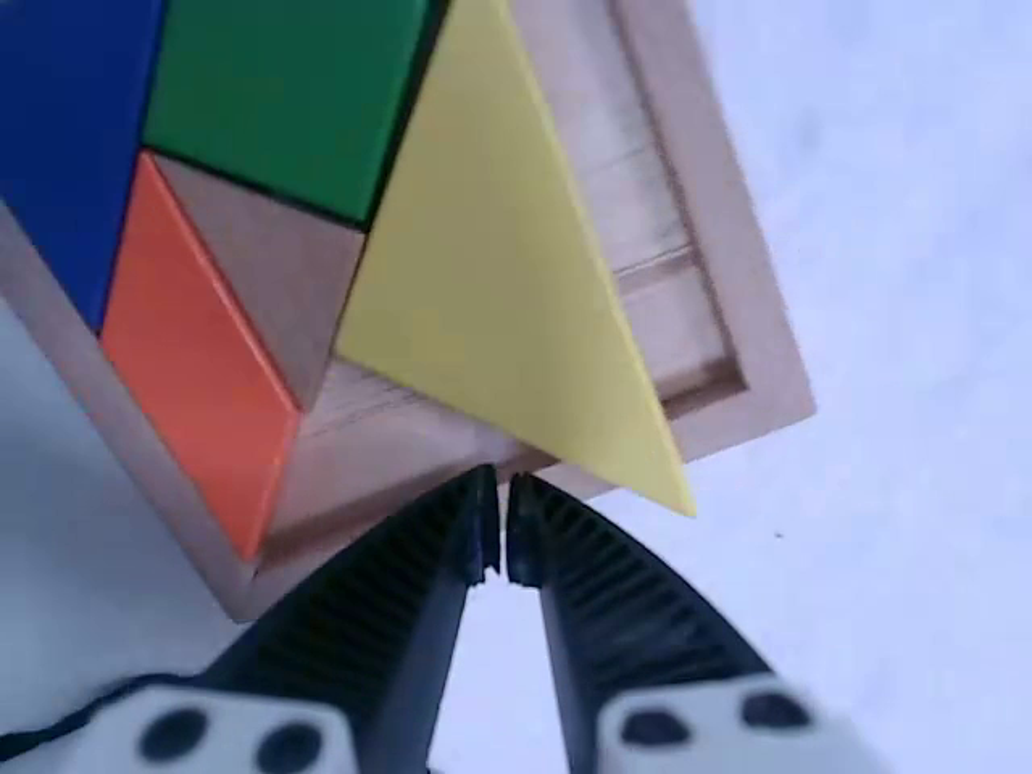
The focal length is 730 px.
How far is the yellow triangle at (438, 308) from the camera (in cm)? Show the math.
Real size ≈ 4.8 cm
Endpoints: (335, 348), (599, 247)
Apparent size = √((599 - 335)² + (348 - 247)²) = 283 px
Depth = focal length × real size / apparent size = 730 × 4.8 / 283 = 12.4 cm
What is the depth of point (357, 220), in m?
0.117
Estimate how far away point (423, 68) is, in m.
0.109
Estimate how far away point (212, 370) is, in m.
0.125
